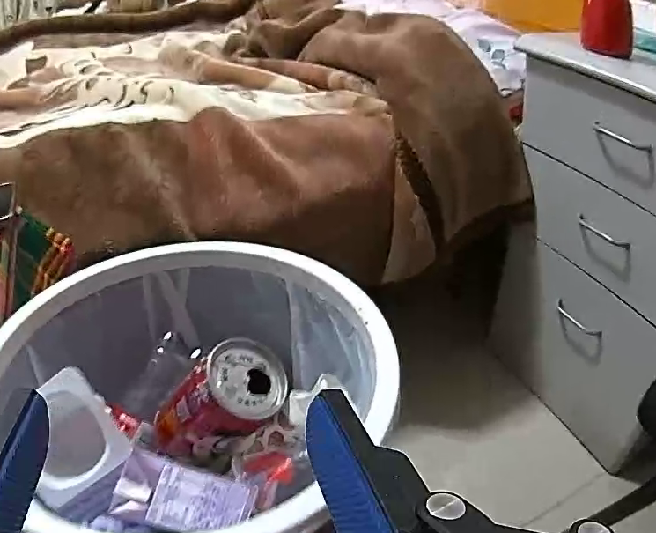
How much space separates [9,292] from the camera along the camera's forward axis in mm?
375

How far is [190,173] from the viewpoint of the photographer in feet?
2.251

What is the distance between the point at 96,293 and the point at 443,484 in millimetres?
630

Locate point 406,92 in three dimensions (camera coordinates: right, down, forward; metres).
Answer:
(0.122, -0.244, 0.751)

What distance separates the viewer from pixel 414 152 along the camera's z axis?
0.738 meters

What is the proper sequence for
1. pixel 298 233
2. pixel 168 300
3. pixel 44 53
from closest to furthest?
pixel 168 300
pixel 298 233
pixel 44 53

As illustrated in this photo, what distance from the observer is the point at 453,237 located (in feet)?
2.609

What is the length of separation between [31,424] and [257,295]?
28.2cm

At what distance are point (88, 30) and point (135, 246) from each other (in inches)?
44.19

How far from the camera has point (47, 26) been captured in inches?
53.76

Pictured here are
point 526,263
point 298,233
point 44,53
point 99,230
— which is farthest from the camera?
point 44,53

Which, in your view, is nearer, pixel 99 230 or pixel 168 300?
pixel 168 300

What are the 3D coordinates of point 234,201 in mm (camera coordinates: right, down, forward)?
(-118, -83, 684)

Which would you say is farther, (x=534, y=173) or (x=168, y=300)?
(x=534, y=173)

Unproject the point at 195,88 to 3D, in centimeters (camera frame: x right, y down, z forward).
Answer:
(-18.6, -26.4, 75.4)

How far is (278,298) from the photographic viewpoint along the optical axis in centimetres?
36.8

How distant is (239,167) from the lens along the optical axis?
27.56 inches

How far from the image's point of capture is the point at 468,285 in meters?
1.144

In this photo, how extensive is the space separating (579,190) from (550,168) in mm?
61

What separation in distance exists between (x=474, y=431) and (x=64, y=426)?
739mm

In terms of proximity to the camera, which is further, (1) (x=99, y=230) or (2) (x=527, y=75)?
(2) (x=527, y=75)

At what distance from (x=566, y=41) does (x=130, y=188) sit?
66.7 cm

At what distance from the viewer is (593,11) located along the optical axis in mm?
619
